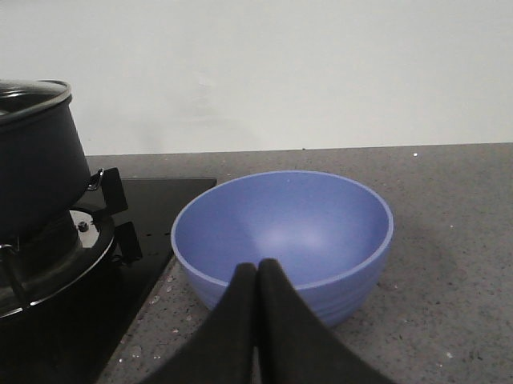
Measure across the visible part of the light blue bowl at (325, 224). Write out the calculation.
Physical size ≈ 13.9 cm
Edge pixels: (172, 227), (384, 257)
Size in pixels = √((384 - 172)² + (257 - 227)²) = 214 px
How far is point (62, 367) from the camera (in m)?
0.259
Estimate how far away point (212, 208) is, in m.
0.316
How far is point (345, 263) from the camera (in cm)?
30.3
